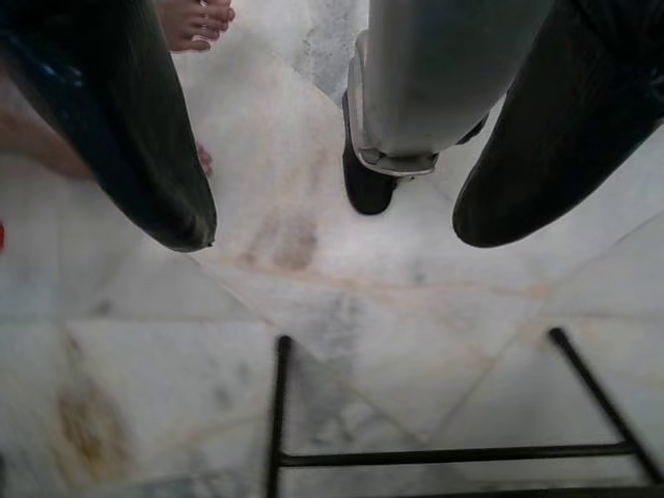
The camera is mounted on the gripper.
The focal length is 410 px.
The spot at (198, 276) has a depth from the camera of 63.0 centimetres.
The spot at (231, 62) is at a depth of 61.0 centimetres.
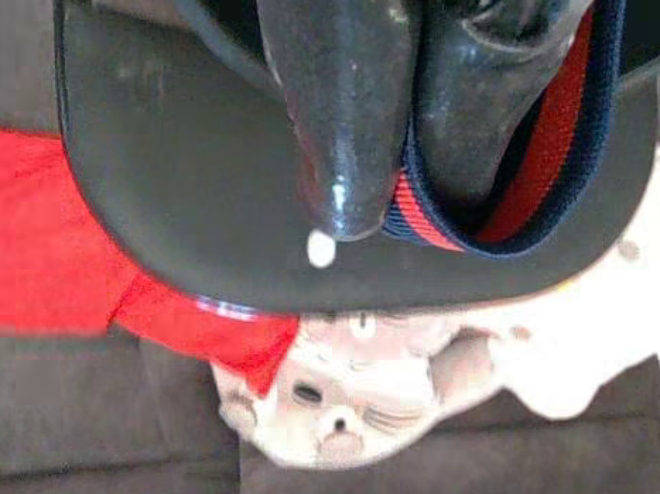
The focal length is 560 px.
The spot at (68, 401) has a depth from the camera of 83.1 centimetres.
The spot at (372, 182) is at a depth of 7.2 centimetres.
